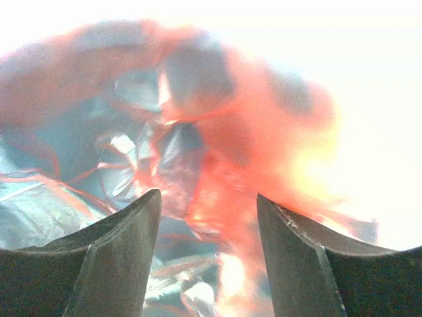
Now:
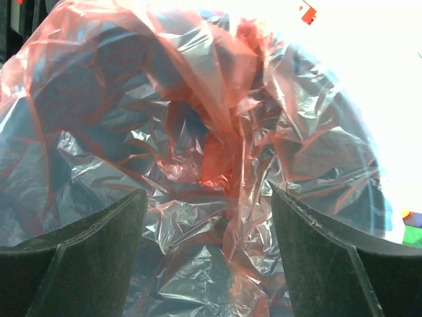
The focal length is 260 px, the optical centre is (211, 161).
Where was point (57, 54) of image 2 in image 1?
moved
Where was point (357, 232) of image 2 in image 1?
on the gripper
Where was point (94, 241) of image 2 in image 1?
on the gripper
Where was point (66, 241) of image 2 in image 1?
on the gripper
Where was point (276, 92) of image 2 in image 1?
moved
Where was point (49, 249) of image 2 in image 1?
on the gripper
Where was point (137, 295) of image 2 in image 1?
out of view
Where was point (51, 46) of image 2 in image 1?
moved
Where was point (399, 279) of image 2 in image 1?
on the gripper
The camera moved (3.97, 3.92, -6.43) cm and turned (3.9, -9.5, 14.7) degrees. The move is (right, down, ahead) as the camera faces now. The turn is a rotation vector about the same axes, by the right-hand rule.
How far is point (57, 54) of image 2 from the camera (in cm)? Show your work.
In image 1: it moved, so can't triangulate
Depth ≈ 14.7 cm
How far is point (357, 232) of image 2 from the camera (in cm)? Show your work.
In image 1: it moves with the camera, so can't triangulate
Depth ≈ 8.7 cm
